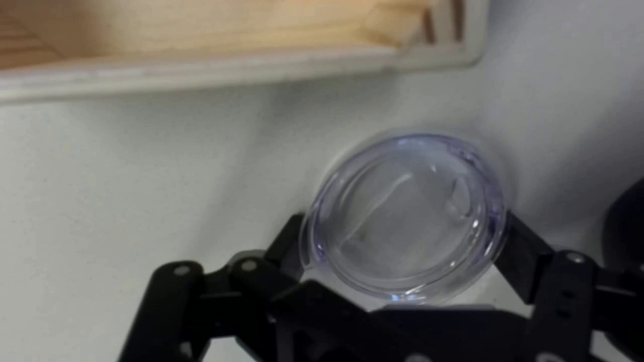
Measure the width of the lid at (405, 222) from the image. (Unit: inches) Leave out the unit.

3.0

From where this photo was taken, how far away is the lid at (405, 222) in inches? Leave out the unit.

6.2

